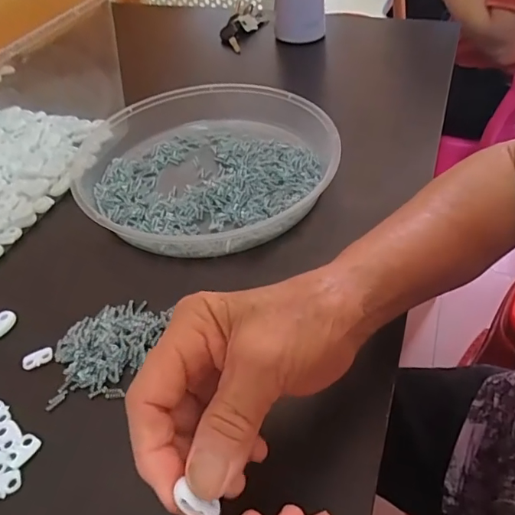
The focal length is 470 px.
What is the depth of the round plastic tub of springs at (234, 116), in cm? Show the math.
Edge pixels: (74, 171), (338, 169)
True size ≈ 24.8 cm
Apparent size = √((338 - 74)² + (171 - 169)²) = 264 px
Depth = focal length × true size / apparent size = 470 × 24.8 / 264 = 44.2 cm
